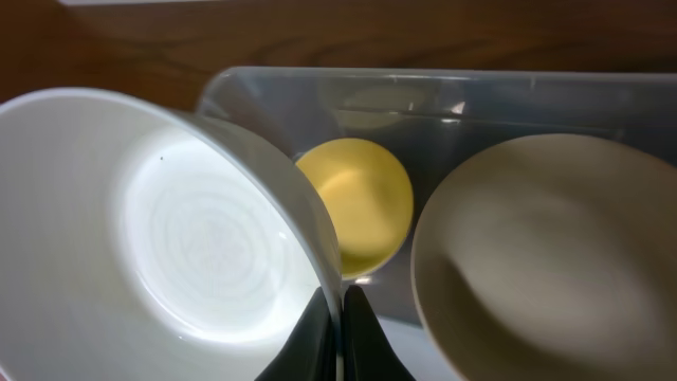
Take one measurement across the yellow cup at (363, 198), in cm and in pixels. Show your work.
Actual size ≈ 10.8 cm
Edge pixels: (339, 139), (389, 259)
Apparent size = √((389 - 339)² + (259 - 139)²) = 130 px
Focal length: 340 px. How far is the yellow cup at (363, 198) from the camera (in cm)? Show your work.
Depth = focal length × actual size / apparent size = 340 × 10.8 / 130 = 28.2 cm
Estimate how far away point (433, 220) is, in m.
0.222
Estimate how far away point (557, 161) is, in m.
0.214
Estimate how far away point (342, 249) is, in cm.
29.4
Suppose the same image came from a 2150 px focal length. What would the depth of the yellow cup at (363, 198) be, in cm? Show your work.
Depth = focal length × actual size / apparent size = 2150 × 10.8 / 130 = 178.6 cm
